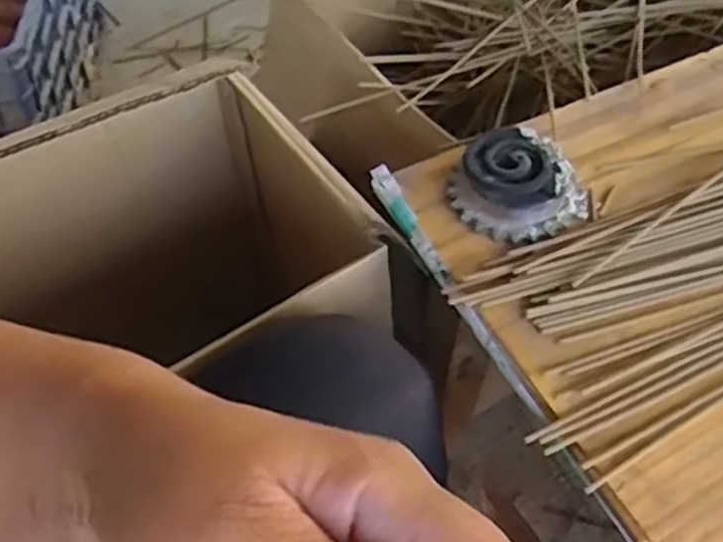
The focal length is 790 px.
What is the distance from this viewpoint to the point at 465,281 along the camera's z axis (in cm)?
48.3

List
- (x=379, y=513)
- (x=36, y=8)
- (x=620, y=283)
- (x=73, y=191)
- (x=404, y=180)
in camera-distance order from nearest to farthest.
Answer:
(x=379, y=513) → (x=620, y=283) → (x=404, y=180) → (x=73, y=191) → (x=36, y=8)

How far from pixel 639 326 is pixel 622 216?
0.085 m

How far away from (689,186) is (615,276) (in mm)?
106

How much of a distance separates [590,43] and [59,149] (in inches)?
18.88

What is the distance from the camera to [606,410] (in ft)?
1.406

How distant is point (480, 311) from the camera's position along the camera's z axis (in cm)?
47.0

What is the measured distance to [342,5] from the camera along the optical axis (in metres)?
0.835

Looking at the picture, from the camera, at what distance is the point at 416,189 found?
1.753ft

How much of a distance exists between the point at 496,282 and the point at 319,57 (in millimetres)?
361

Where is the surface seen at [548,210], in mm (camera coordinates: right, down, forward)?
(120, -39, 501)

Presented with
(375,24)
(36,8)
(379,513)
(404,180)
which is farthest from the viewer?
(36,8)

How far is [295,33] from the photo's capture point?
746mm

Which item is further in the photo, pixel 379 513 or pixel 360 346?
pixel 360 346

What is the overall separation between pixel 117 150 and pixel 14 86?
354 mm

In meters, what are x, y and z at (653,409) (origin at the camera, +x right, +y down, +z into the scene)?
(0.162, 0.077, 0.431)

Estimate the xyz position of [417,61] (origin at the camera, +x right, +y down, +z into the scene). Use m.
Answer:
(0.051, -0.191, 0.715)

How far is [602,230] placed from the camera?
1.644 feet

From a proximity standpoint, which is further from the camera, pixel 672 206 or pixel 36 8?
pixel 36 8

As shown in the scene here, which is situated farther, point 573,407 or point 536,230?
point 536,230

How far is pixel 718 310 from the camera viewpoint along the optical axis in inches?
18.43

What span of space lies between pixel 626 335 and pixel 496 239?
103mm

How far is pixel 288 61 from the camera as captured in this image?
0.767m
